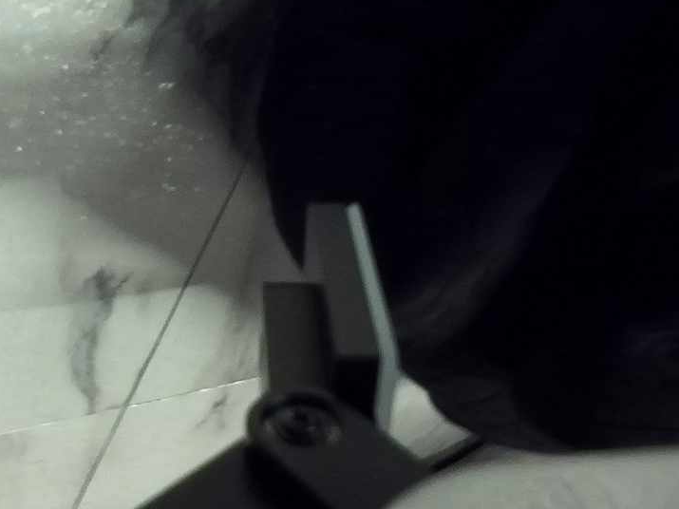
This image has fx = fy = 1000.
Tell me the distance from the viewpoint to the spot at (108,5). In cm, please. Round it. It's roughly 19 centimeters from the lens.
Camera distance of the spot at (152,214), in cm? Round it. Close to 25 centimeters.
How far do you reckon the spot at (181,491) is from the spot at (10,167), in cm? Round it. ~12 centimeters
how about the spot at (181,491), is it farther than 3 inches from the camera yes
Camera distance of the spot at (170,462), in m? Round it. 0.36 meters from the camera.
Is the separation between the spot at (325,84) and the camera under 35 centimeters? yes
